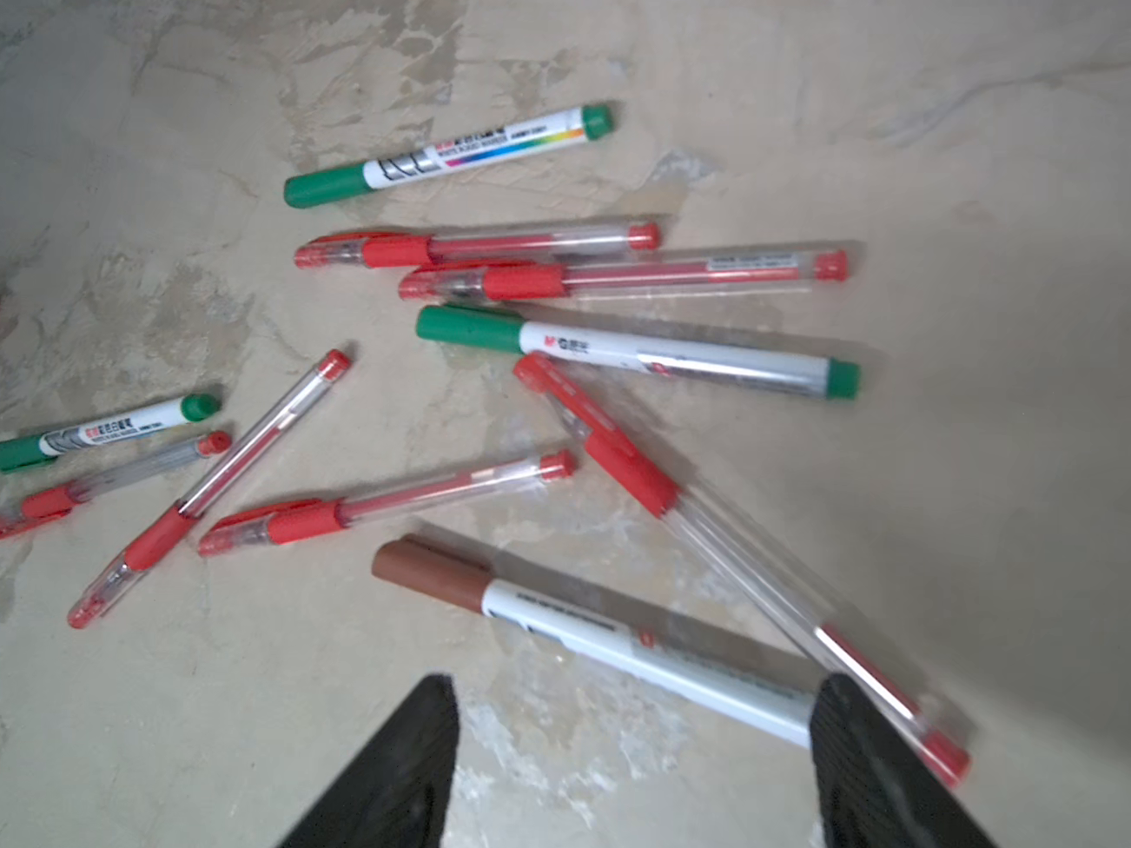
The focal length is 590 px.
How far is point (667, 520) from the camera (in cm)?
16.5
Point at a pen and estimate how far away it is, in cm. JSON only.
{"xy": [127, 567], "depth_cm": 22.7}
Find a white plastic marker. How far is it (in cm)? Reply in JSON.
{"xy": [492, 328], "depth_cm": 19.0}
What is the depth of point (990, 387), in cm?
14.5
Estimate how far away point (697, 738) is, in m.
0.151
